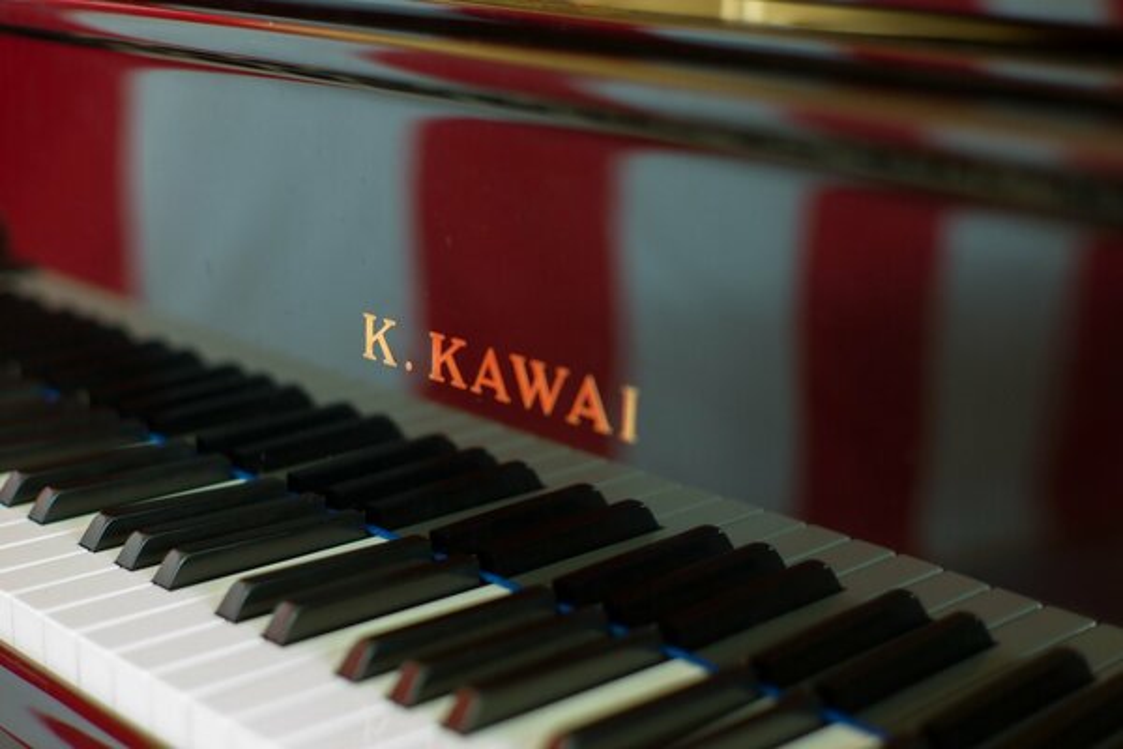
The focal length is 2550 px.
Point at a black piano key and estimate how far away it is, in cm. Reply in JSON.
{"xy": [551, 680], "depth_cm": 82.6}
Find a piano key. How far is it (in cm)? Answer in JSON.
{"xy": [122, 611], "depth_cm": 90.6}
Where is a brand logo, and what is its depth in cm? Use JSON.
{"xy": [511, 381], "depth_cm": 92.1}
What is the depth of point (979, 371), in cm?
78.2
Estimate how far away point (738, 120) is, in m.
0.805
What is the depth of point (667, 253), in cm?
85.1
